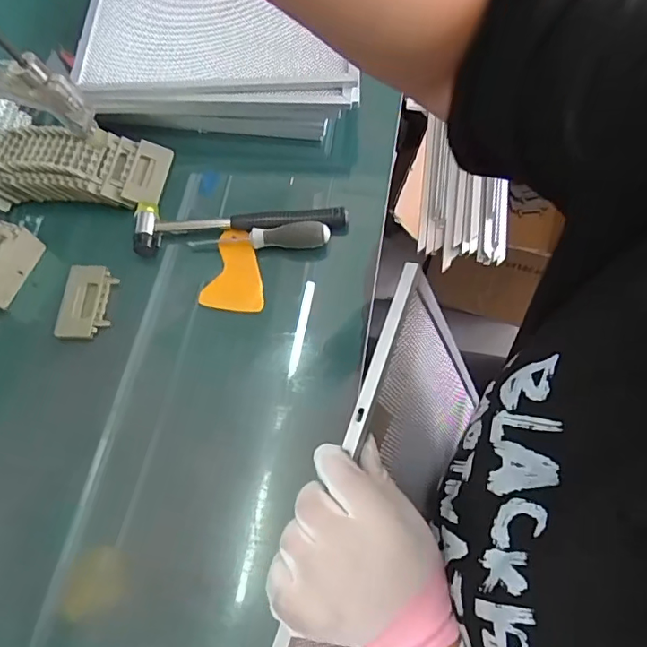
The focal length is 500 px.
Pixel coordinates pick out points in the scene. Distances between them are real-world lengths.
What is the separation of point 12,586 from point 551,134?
964 millimetres

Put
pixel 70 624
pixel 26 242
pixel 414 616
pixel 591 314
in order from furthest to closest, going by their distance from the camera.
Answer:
1. pixel 70 624
2. pixel 26 242
3. pixel 414 616
4. pixel 591 314

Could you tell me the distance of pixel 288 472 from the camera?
3.629 ft

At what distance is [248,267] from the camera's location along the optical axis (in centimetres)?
56.3

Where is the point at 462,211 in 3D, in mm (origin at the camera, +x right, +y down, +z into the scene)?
(203, -164, 729)

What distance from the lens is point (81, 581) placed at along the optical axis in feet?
2.844

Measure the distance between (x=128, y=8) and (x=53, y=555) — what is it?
85.1 cm

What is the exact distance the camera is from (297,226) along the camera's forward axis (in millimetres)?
557

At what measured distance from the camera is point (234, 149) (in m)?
0.660

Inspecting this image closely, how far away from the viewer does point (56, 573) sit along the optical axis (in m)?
0.842

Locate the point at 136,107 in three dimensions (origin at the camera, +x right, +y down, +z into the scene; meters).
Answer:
(-0.222, -0.257, 0.595)

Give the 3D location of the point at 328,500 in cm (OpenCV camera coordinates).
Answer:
(0.3, 10.4, 29.3)

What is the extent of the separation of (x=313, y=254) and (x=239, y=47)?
0.282 metres

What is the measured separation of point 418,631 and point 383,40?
349mm

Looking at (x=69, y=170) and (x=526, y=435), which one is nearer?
(x=526, y=435)

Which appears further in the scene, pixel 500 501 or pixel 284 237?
pixel 284 237

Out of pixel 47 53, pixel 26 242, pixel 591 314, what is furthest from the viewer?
pixel 47 53

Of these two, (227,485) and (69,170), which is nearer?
(69,170)

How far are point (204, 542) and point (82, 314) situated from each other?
0.663m

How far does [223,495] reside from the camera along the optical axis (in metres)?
1.054

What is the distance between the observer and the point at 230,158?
67.3 cm

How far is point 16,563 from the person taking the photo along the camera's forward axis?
2.666 feet

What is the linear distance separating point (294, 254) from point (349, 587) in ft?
1.236
